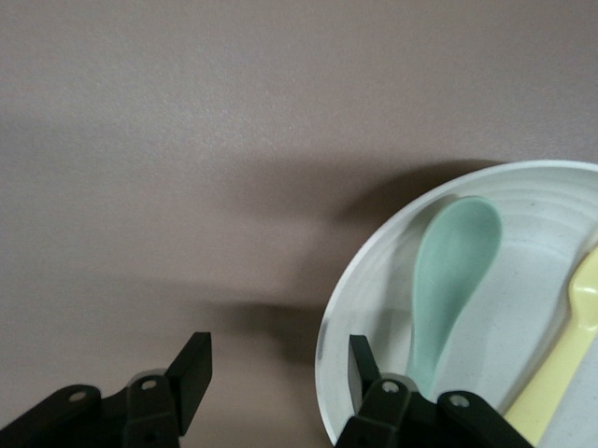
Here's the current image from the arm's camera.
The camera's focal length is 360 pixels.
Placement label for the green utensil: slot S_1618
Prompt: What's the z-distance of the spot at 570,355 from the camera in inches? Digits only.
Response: 7.4

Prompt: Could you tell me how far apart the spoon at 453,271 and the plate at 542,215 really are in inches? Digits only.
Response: 2.1

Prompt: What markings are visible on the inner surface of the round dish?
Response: The inner surface of the dish shows faint curved, concentric ridges.

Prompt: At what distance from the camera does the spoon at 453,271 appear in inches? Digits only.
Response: 7.0

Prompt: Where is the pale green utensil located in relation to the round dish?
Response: On the round dish

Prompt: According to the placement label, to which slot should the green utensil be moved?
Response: The green utensil should be moved to slot S_1618.

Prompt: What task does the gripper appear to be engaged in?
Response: The gripper appears to be reaching towards the dish, possibly to grasp it or one of the items it holds.

